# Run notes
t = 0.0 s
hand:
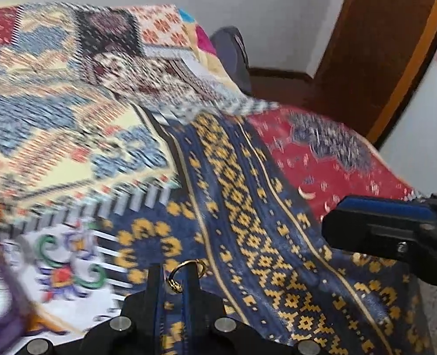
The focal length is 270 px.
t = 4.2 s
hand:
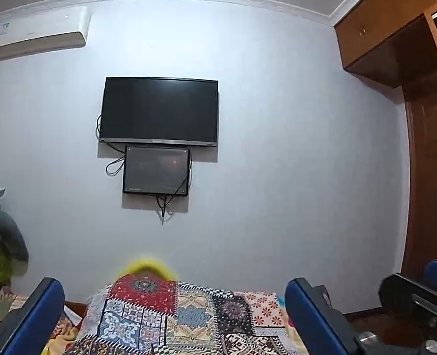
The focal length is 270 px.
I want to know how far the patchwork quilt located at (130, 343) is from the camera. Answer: 64.2 cm.
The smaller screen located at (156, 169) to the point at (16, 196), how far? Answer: 102.9 cm.
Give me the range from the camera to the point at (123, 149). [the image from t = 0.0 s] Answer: 18.6 cm.
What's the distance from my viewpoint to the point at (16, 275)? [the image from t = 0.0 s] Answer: 12.0 cm.
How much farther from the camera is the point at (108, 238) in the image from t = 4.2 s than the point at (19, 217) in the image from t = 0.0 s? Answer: 145.1 cm.
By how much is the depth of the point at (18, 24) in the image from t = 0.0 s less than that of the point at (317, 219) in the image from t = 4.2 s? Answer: 141.8 cm.
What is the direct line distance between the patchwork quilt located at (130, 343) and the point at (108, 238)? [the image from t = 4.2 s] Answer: 105.1 cm.
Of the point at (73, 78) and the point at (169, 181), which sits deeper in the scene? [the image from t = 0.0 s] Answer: The point at (73, 78).
